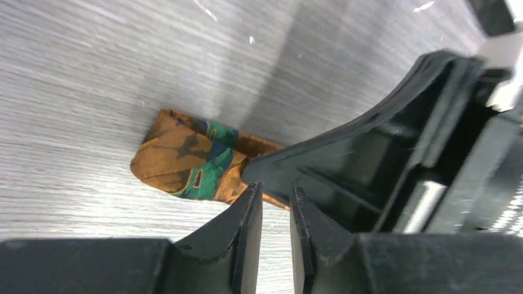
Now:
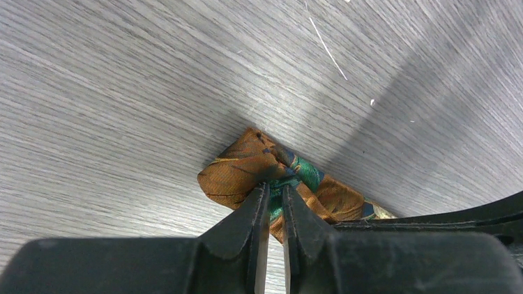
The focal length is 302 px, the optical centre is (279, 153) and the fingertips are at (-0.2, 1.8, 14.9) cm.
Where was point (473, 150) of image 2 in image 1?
[373, 79]
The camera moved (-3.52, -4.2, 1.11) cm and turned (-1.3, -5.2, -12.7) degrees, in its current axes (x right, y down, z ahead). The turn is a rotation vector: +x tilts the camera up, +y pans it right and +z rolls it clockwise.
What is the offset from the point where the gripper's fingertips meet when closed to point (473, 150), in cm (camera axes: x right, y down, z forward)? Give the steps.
In image 1: (373, 79)
Lens distortion: small
With the camera's turn undone = (373, 79) rotated by (1.3, 5.2, 12.7) degrees = (420, 96)
Shift in y = 96 - 150 = -54 px
Pixels from centre = 96 - 153 = -57 px
Depth = (focal length · move down - pixels from centre · move ahead) / shift = (302 · (-4.2) - (-57) · 1.11) / (-54) = (-1268.4 - (-63.27)) / (-54) = -1205.13 / (-54) = 22.3 cm
Right of the camera ≈ 14.5 cm
Down from the camera ≈ -0.3 cm
From the fingertips = (right, down, depth) - fingertips = (14.5, -0.3, 22.3) - (-0.2, 1.8, 14.9) = (14.7, -2.1, 7.4) cm
Between the fingers? no
